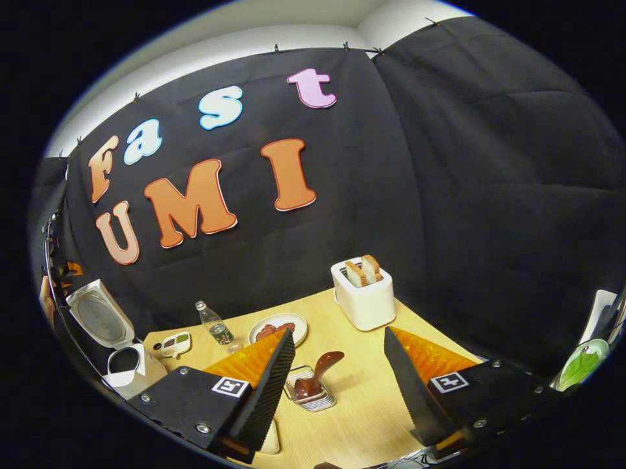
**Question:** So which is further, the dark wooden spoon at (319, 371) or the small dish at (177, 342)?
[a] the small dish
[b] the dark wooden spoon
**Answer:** a

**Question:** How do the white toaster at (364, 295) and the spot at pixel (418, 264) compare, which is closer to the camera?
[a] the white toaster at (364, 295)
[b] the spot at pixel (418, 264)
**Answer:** a

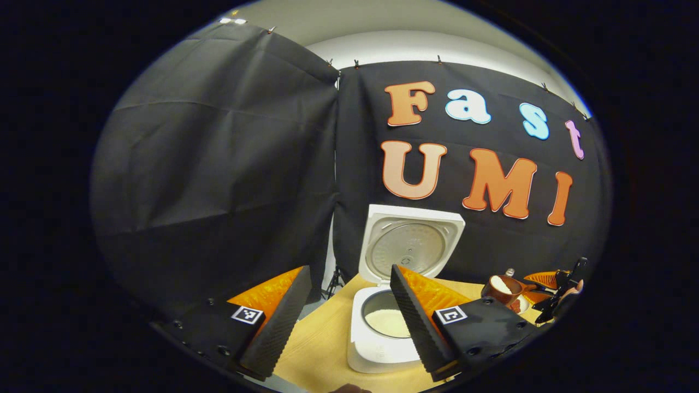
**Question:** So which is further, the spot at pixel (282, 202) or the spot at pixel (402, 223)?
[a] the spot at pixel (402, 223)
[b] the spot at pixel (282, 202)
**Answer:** b

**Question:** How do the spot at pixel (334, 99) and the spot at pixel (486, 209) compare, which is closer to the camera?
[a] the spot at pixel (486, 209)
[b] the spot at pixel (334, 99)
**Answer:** a

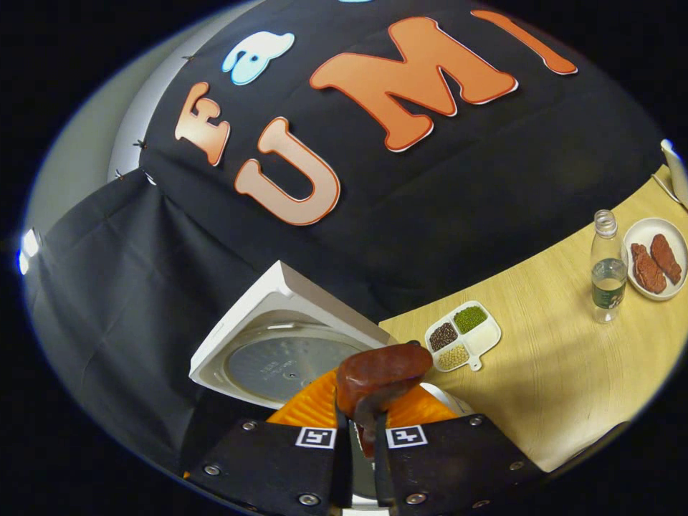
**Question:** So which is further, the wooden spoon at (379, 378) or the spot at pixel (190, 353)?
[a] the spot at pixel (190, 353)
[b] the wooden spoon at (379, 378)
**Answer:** a

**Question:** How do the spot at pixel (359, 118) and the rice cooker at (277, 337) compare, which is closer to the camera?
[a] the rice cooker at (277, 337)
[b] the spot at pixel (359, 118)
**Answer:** a

